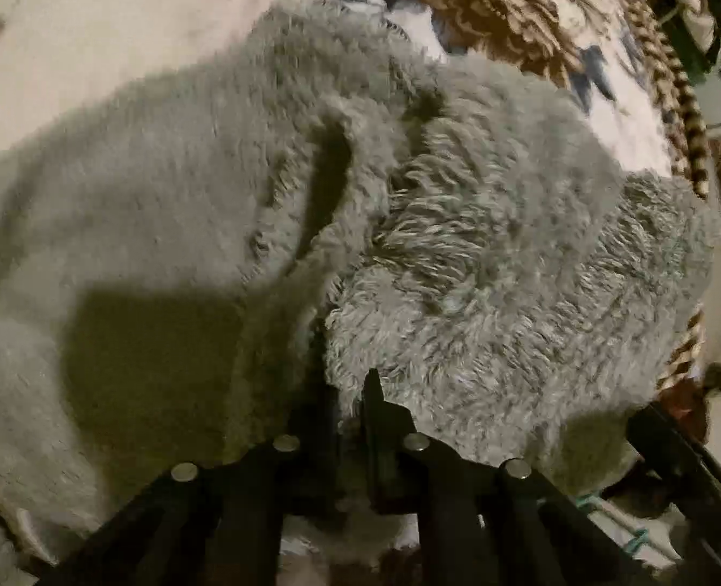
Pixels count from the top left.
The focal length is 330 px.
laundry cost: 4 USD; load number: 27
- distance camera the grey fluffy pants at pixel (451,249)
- From where the picture was taken, the grey fluffy pants at pixel (451,249) is about 4 inches away.
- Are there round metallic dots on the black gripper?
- Yes, there are.
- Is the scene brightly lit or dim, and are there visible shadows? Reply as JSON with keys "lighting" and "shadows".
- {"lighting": "dim", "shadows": true}
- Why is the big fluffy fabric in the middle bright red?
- It isn't red; it's grey.
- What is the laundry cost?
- 4 USD
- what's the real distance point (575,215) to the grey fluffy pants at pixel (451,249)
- A string stretched from point (575,215) to the grey fluffy pants at pixel (451,249) would measure 3 inches.
